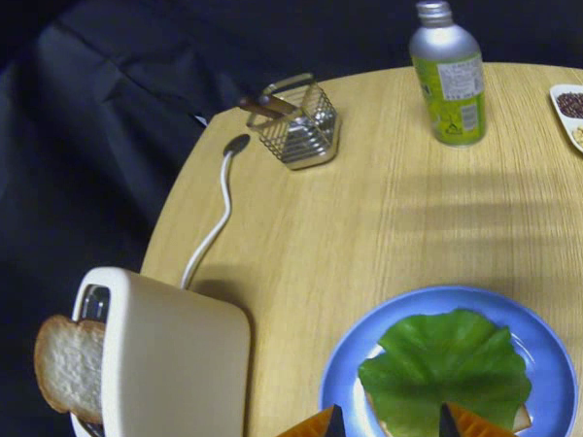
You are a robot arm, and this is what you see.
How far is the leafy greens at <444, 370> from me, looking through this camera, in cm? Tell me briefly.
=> The leafy greens at <444, 370> sits 18.9cm from the camera.
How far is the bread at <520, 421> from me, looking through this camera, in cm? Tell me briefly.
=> The bread at <520, 421> sits 13.9cm from the camera.
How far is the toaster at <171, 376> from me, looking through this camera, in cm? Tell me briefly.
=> The toaster at <171, 376> sits 22.2cm from the camera.
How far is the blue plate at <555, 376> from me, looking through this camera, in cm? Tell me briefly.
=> The blue plate at <555, 376> sits 14.3cm from the camera.
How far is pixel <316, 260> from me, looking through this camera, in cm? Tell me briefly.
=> Pixel <316, 260> sits 34.2cm from the camera.
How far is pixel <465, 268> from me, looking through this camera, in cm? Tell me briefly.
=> Pixel <465, 268> sits 25.1cm from the camera.
